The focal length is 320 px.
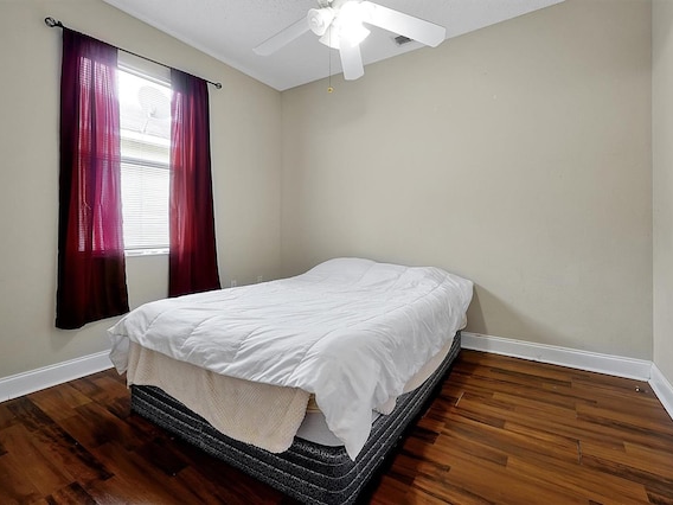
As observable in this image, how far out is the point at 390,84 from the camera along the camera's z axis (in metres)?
3.09

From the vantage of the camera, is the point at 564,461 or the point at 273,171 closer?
the point at 564,461

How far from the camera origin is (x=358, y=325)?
1415mm

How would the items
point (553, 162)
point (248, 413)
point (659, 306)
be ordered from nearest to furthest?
point (248, 413) < point (659, 306) < point (553, 162)

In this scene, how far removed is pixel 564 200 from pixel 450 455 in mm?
1973

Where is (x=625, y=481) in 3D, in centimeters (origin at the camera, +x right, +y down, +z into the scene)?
(116, 92, 126)

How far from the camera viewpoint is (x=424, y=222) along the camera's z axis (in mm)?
2952

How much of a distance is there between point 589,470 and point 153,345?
2013mm

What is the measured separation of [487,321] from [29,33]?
376 cm

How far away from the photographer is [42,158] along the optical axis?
213cm

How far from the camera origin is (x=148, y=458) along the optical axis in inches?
57.5

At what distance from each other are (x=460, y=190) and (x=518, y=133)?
601mm

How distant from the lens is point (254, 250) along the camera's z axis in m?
3.64

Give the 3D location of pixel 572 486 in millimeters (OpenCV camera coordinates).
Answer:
(935, 925, 1243)

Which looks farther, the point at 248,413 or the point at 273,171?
the point at 273,171

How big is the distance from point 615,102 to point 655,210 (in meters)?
0.79

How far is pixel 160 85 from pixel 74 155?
38.6 inches

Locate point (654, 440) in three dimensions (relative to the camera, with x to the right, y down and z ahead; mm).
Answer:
(1530, 902, 1498)

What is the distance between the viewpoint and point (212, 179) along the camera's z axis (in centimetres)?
315

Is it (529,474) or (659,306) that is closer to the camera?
(529,474)

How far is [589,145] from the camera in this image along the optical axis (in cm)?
225

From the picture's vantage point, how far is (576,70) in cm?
229

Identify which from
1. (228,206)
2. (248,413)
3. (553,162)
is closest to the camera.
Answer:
(248,413)
